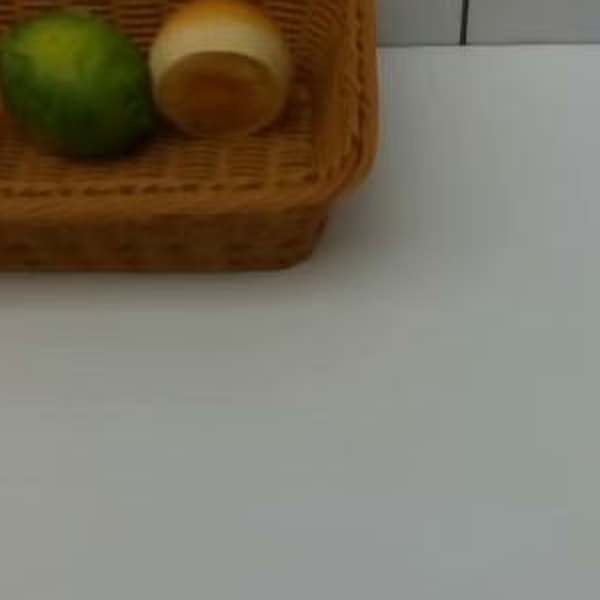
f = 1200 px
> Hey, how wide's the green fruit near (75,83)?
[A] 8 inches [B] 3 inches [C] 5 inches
B
